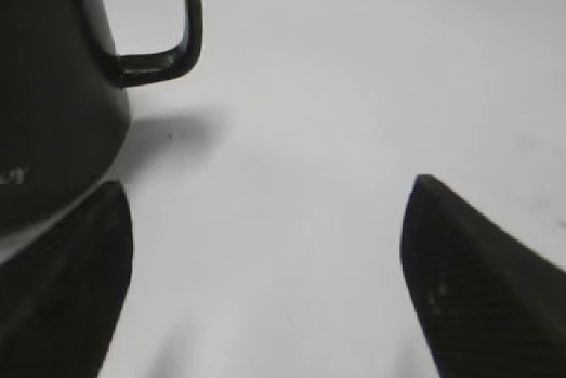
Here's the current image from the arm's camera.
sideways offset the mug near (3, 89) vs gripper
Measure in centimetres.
left by 7 cm

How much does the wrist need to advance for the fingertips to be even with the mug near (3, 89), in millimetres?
26 mm

